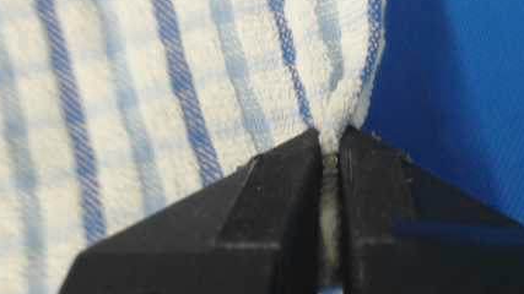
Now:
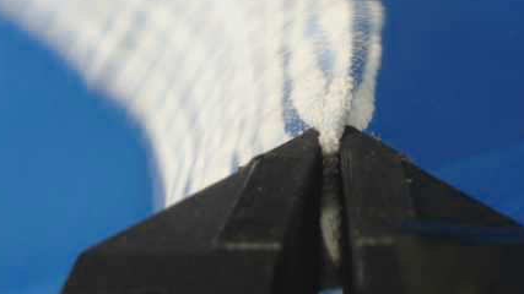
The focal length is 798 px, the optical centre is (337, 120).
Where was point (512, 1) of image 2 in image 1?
out of view
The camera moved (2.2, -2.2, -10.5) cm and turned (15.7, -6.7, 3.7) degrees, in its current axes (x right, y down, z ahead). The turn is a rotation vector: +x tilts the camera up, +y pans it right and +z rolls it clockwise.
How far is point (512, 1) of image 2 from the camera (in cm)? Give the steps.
Match in image 1: out of view, so can't triangulate
Estimated depth ≈ 34.0 cm
